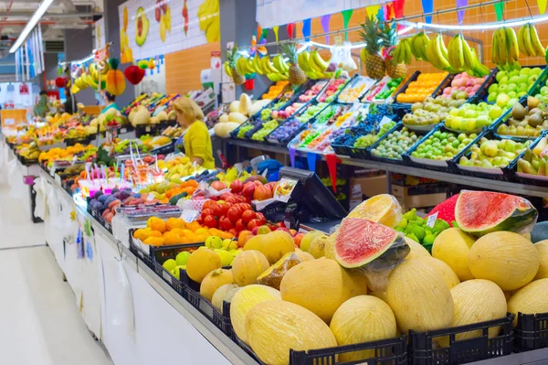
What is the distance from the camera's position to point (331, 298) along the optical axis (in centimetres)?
188

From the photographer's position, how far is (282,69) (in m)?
8.76

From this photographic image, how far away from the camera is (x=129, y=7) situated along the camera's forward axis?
1410 centimetres

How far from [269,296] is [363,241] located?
33 centimetres

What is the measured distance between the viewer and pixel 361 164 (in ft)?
20.4

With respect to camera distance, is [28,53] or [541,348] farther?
[28,53]

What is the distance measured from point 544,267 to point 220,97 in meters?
8.63

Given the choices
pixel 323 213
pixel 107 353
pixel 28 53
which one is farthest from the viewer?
pixel 28 53

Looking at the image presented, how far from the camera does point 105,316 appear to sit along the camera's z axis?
14.3ft

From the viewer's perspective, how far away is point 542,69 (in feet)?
18.4

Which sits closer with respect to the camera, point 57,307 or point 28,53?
point 57,307

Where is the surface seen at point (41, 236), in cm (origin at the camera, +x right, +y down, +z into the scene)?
(-304, 71, 895)

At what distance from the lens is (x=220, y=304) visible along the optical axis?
2.27m

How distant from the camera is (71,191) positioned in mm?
5852

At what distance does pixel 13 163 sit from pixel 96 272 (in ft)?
26.5

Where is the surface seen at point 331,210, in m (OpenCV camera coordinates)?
(0.32, 0.16, 3.82)

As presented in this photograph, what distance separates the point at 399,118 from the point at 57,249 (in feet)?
11.9

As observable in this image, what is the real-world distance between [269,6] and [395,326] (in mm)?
7227

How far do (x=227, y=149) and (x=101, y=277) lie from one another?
5373mm

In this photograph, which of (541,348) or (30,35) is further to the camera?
(30,35)

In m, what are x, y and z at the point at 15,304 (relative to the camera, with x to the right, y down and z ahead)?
(-2.23, 1.05, 5.90)

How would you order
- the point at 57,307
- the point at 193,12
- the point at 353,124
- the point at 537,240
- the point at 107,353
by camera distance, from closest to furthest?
the point at 537,240
the point at 107,353
the point at 57,307
the point at 353,124
the point at 193,12

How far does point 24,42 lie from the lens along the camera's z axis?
25047 millimetres
